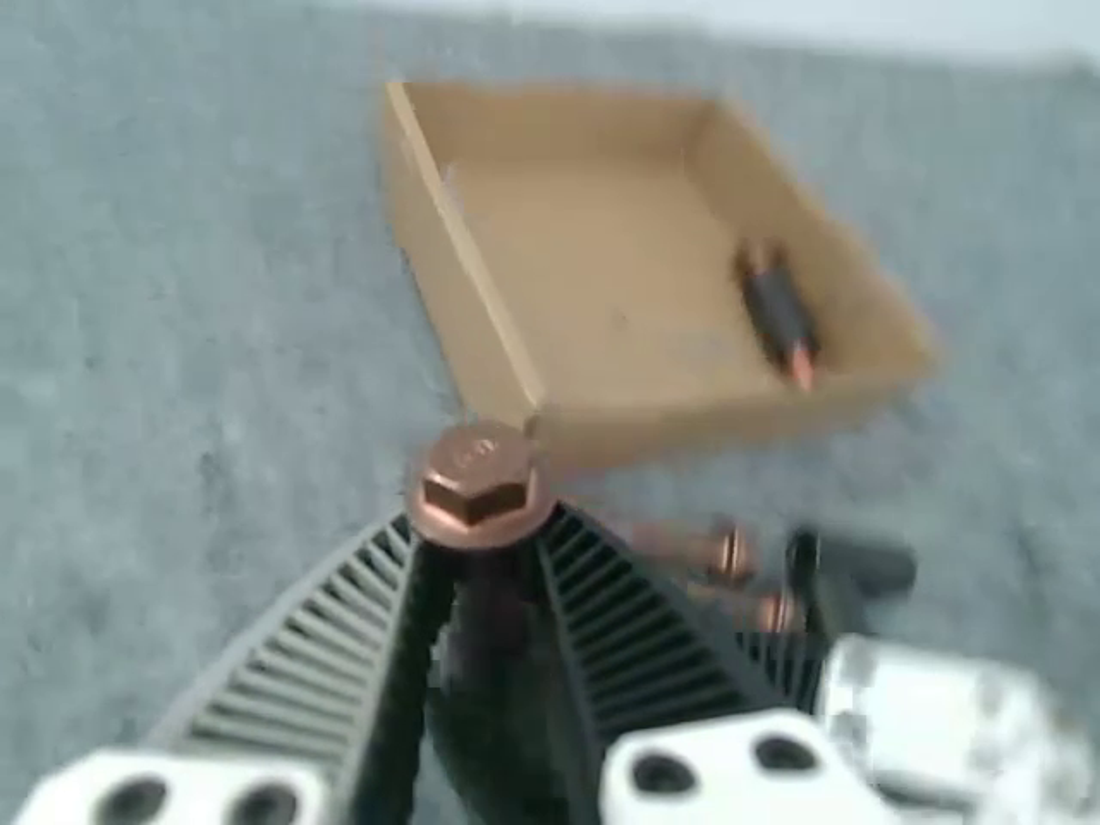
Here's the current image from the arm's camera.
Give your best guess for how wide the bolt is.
It measures about 2.1 cm.
